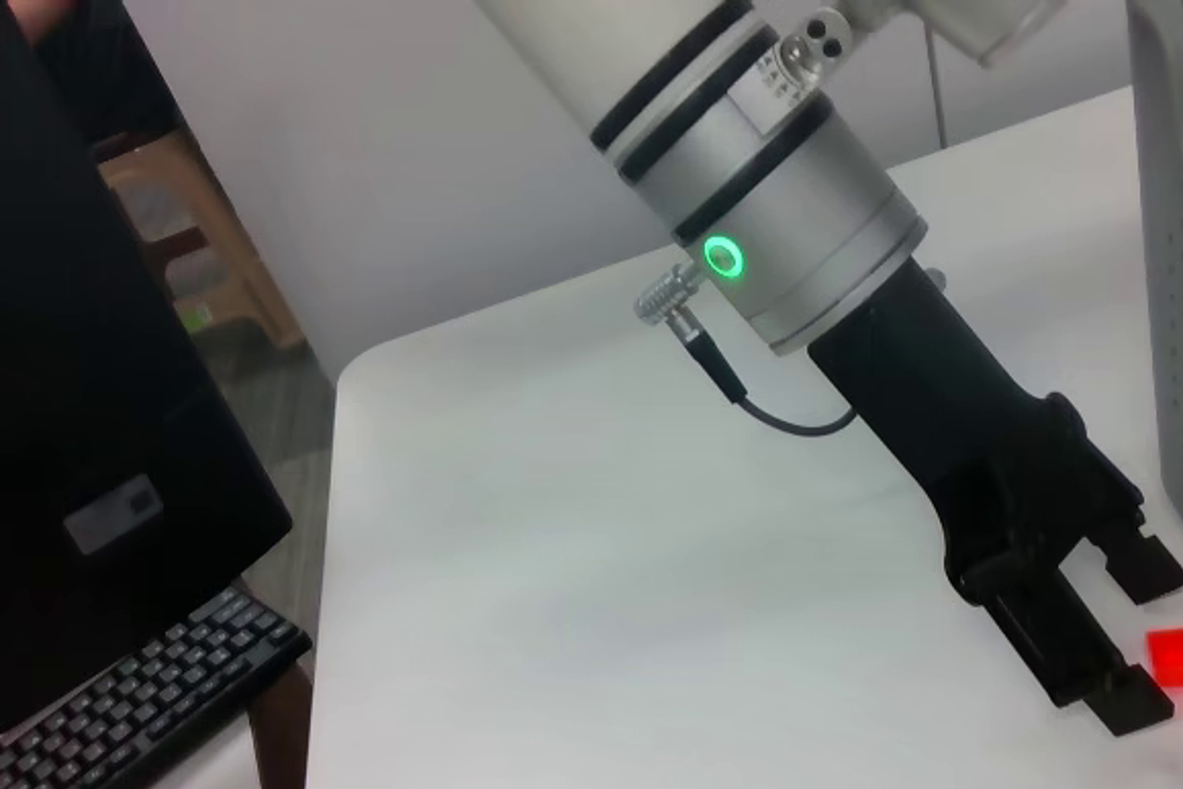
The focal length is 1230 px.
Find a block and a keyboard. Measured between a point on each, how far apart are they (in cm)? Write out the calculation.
Block: at (1175, 659), depth ~ 38.1 cm
Keyboard: at (123, 716), depth ~ 79.4 cm
Difference across the image ~ 50.8 cm
Depth difference = 79.4 - 38.1 = 41.3 cm
Distance = sqrt(difference across the image**2 + depth difference**2) = sqrt(50.8**2 + 41.3**2) = 65.5 cm
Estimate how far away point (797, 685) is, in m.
0.425
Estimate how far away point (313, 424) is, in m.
2.034
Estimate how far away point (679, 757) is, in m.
0.416
